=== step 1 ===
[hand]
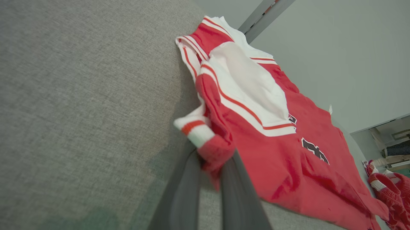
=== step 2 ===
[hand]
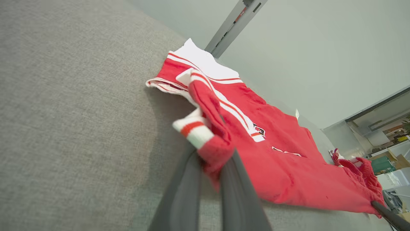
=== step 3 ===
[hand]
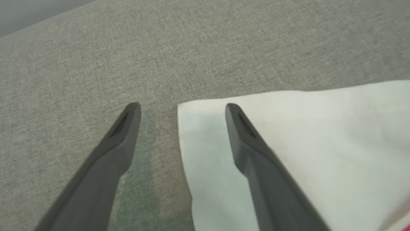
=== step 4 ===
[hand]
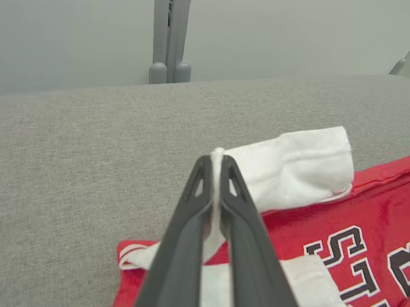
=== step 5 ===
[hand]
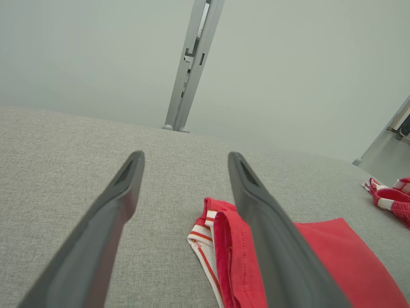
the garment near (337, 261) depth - 220 millimeters
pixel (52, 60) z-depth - 520 millimeters
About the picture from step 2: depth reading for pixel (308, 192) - 210 millimeters
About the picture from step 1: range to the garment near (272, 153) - 154 millimeters
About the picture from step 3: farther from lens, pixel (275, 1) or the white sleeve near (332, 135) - pixel (275, 1)
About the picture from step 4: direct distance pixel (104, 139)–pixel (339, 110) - 326 millimeters
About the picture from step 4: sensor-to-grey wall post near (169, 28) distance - 574 millimeters
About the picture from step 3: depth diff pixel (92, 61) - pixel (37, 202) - 22 millimeters
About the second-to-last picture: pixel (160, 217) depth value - 210 millimeters
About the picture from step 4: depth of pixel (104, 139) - 257 millimeters
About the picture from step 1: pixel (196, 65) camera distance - 165 millimeters
